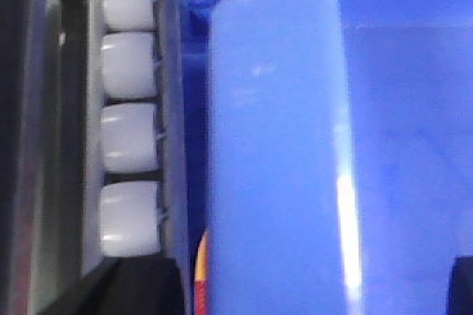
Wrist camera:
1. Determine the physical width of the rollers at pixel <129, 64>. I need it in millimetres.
23 millimetres
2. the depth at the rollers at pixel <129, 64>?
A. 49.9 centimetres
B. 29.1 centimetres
B
